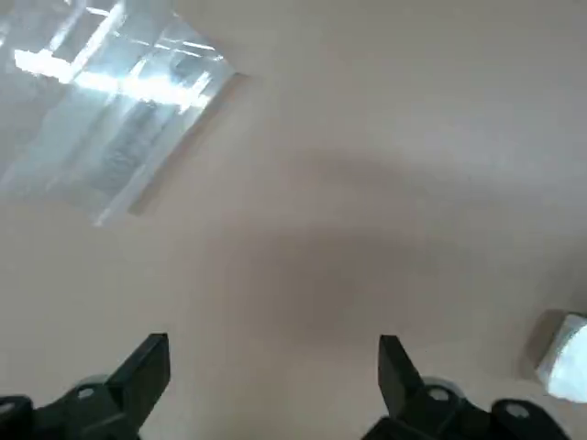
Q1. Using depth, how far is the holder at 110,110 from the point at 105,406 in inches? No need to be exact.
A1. 16 in

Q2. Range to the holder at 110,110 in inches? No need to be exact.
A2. 17 in

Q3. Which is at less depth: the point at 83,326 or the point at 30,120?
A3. The point at 30,120

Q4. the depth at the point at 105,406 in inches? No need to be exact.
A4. 4 in

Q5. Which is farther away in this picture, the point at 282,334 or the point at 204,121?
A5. The point at 282,334

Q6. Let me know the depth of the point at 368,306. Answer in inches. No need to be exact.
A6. 21 in

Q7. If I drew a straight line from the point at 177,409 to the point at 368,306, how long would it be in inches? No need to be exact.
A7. 13 in

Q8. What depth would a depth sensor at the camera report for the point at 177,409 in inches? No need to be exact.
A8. 22 in

